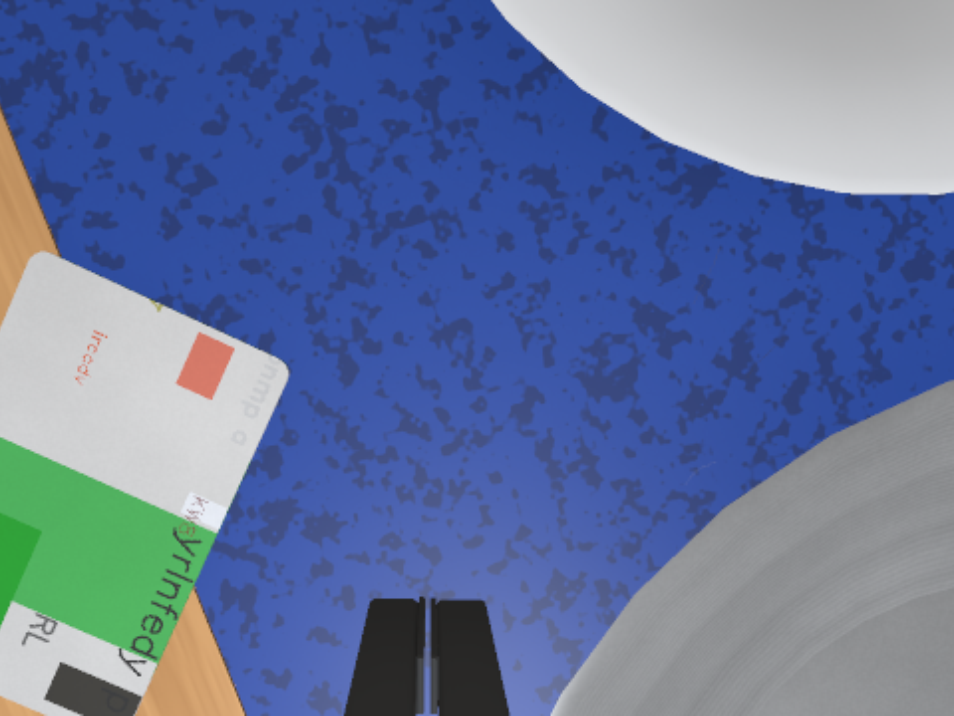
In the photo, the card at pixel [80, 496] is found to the left of the gripper.
